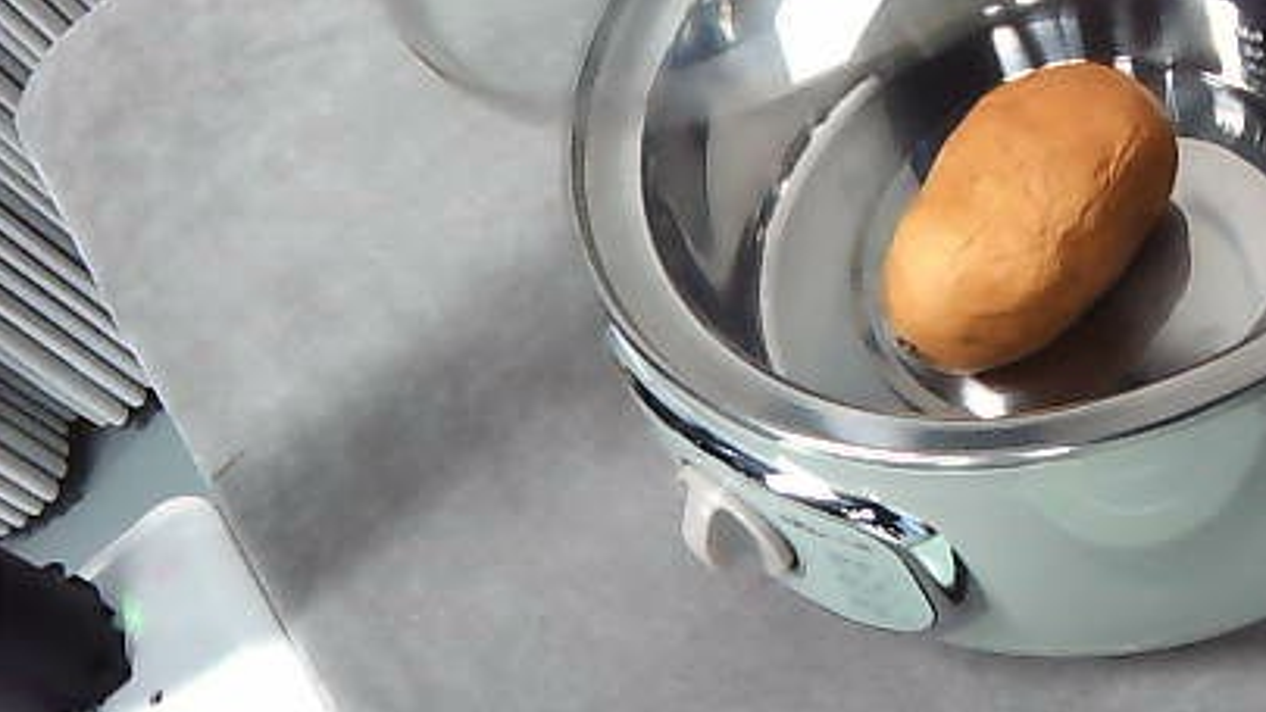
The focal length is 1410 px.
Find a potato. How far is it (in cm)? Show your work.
Pixel: (1045, 195)
Opposite edges: (932, 360), (1121, 77)
Size in the image = sqrt((1121 - 932)^2 + (360 - 77)^2) = 340 px
Actual size ≈ 8.7 cm
Depth = focal length * actual size / size in the image = 1410 * 8.7 / 340 = 36.1 cm
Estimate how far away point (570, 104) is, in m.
0.40
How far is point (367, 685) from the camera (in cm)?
49.8
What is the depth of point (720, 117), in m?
0.43
